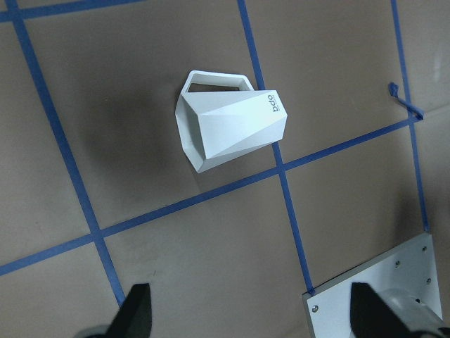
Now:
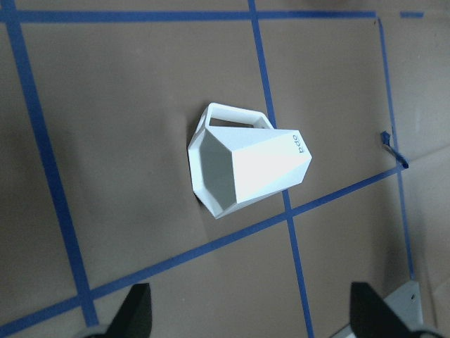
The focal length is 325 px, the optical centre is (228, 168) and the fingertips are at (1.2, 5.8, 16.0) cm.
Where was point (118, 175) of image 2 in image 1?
[115, 139]
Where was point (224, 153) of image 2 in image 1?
[194, 116]
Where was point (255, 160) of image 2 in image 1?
[223, 120]
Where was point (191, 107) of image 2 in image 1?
[176, 75]
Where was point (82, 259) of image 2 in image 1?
[91, 205]
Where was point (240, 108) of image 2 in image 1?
[221, 72]
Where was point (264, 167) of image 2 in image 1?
[233, 127]
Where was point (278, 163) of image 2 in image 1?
[249, 122]
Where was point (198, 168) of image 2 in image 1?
[185, 130]
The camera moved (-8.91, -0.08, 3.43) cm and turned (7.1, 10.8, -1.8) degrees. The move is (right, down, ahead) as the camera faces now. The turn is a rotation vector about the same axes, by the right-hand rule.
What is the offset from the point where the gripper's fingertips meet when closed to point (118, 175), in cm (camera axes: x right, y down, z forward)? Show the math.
Match in image 1: (115, 139)
Lens distortion: small
With the camera's turn undone = (115, 139) rotated by (-7.1, -10.8, 1.8) degrees = (42, 174)
Shift in x = 42 - 118 = -76 px
Pixels from centre = 42 - 228 = -186 px
Depth = (focal length * move right - pixels from centre * move ahead) / shift = (325 * (-8.91) - (-186) * 3.43) / (-76) = (-2895.75 - (-637.98)) / (-76) = -2257.77 / (-76) = 29.7 cm
Right of the camera = (x - centre x) * depth / focal length = (118 - 228) * 29.7 / 325 = -10.1 cm
Down from the camera = (y - centre y) * depth / focal length = (175 - 168) * 29.7 / 325 = 0.6 cm
Offset = (right, down, depth) - fingertips = (-10.1, 0.6, 29.7) - (1.2, 5.8, 16.0) = (-11.3, -5.2, 13.7) cm
Between the fingers? no
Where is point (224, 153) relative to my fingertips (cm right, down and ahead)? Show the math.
Match in image 1: (194, 116)
Lens distortion: small
With the camera's turn undone = (194, 116) rotated by (-7.1, -10.8, 1.8) degrees = (132, 154)
Shift in x = 132 - 224 = -92 px
Pixels from centre = 132 - 228 = -96 px
Depth = (focal length * move right - pixels from centre * move ahead) / shift = (325 * (-8.91) - (-96) * 3.43) / (-92) = (-2895.75 - (-329.28)) / (-92) = -2566.47 / (-92) = 27.9 cm
Right of the camera = (x - centre x) * depth / focal length = (224 - 228) * 27.9 / 325 = -0.3 cm
Down from the camera = (y - centre y) * depth / focal length = (153 - 168) * 27.9 / 325 = -1.3 cm
Offset = (right, down, depth) - fingertips = (-0.3, -1.3, 27.9) - (1.2, 5.8, 16.0) = (-1.5, -7.1, 11.9) cm
Between the fingers? no
